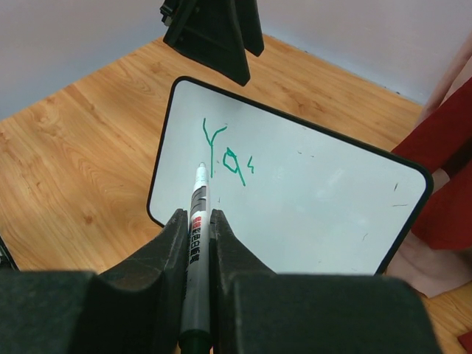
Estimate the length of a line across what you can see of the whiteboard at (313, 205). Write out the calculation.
Physical span ≈ 29.2 cm
Edge pixels: (160, 146), (402, 239)
Span in pixels = √((402 - 160)² + (239 - 146)²) = 259 px
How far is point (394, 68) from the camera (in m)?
0.627
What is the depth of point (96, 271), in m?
0.444
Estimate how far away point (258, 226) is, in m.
0.368
